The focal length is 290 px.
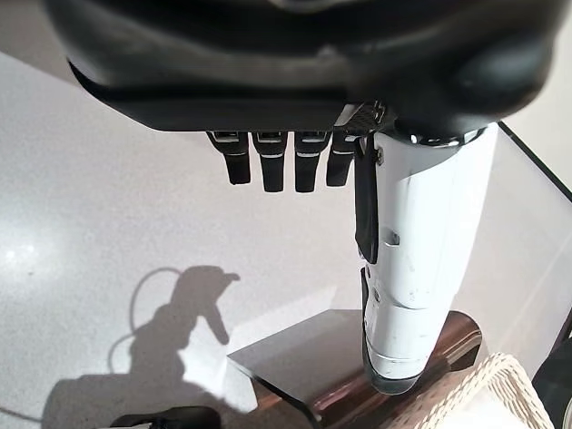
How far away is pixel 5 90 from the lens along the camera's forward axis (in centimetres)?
64.4

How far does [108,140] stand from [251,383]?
2.029 feet

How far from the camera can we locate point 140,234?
627mm

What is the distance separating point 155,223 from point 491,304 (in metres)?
1.03

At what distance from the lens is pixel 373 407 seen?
30.3 centimetres

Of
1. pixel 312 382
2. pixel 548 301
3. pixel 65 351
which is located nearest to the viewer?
pixel 312 382

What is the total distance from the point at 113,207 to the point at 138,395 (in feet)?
1.20

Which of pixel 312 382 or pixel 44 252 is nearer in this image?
pixel 312 382

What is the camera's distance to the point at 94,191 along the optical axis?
0.63 metres

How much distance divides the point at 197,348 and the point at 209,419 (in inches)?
4.73

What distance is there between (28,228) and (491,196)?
1479mm

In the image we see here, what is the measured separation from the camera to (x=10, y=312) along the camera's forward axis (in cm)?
50.0

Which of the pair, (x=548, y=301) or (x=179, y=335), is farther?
(x=548, y=301)

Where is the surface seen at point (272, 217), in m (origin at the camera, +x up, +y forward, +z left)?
(-0.008, 0.761, 0.034)

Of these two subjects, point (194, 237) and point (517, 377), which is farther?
point (194, 237)

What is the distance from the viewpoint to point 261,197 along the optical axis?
0.77m

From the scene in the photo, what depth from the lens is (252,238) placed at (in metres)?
0.71

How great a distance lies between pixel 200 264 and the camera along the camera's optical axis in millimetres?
646

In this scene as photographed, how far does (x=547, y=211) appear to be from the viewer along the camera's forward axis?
132.7 centimetres

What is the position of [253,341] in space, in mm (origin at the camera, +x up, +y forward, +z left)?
(-267, 624, 68)

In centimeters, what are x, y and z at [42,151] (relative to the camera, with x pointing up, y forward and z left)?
(13.3, 62.4, 51.0)

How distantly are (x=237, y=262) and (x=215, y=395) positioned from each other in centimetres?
25.9

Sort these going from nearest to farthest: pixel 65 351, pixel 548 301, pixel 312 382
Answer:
pixel 312 382 < pixel 65 351 < pixel 548 301
